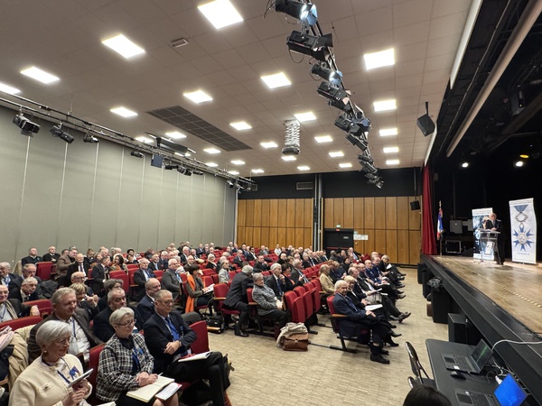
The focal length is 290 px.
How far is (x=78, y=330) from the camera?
2887mm

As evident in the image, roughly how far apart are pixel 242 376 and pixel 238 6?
15.7 ft

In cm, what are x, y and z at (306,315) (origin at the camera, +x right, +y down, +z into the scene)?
(63, 197, 517)

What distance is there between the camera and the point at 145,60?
17.7ft

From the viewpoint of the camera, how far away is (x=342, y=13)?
413cm

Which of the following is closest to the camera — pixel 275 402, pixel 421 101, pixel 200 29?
pixel 275 402

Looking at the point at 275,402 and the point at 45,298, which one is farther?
the point at 45,298

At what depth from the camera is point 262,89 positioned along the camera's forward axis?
648 centimetres

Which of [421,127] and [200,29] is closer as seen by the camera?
[200,29]

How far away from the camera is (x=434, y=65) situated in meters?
5.34

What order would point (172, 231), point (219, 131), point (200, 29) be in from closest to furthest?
point (200, 29) → point (219, 131) → point (172, 231)

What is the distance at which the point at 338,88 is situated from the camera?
4777 mm

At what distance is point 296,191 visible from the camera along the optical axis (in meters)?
17.8

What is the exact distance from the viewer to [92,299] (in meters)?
3.74

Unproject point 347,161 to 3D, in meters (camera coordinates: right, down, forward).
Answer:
(3.45, -1.90, 13.32)

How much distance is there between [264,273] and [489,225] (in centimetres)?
559

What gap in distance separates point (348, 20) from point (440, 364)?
443cm

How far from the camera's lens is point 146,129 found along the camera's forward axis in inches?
369

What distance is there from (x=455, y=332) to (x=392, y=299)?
11.9 ft

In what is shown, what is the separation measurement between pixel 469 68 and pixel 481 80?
0.86 meters

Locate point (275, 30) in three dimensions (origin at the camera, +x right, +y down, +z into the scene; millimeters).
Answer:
(75, -2628, 4477)

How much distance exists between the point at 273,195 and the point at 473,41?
1474 cm

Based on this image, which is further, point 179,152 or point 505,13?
point 179,152
